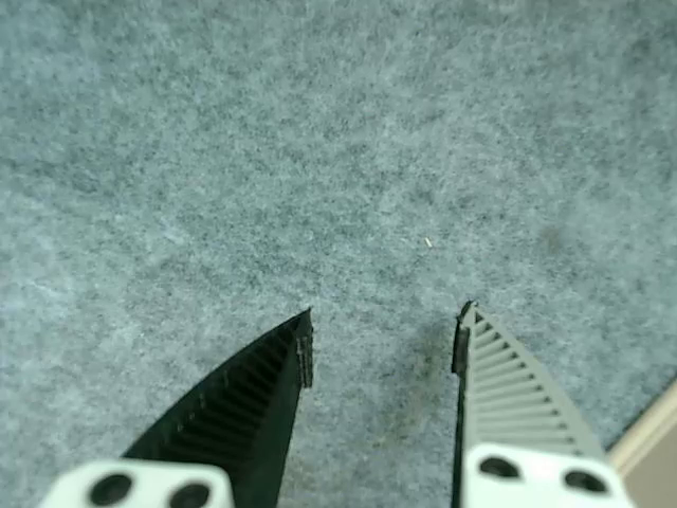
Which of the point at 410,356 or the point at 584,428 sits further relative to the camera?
the point at 410,356

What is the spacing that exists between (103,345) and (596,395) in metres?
0.144

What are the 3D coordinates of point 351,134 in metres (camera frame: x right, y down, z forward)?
(0.004, -0.032, 0.125)

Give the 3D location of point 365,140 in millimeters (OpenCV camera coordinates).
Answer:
(7, -30, 125)

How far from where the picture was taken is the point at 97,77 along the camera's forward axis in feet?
0.394

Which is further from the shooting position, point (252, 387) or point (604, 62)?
point (604, 62)

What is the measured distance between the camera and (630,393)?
0.144 m

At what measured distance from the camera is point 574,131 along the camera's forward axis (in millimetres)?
127

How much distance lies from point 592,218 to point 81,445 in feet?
0.523

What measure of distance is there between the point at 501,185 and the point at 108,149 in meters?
0.104

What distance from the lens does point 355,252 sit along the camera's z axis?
131 mm

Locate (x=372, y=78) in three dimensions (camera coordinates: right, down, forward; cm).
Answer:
(0.9, -4.5, 12.2)

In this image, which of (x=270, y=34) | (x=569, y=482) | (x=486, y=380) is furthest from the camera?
(x=270, y=34)

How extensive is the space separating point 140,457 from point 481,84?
0.371ft

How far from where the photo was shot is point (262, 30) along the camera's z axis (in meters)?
0.119

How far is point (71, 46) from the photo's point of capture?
119mm

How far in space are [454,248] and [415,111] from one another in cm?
3.8

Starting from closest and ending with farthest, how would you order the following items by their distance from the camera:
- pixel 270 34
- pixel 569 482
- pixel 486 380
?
pixel 569 482, pixel 486 380, pixel 270 34

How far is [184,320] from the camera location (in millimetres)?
134

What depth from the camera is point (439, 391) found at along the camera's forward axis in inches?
5.55

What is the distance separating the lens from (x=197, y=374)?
0.450 feet

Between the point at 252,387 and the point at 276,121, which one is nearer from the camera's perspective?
the point at 252,387

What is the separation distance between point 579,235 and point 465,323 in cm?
4.5
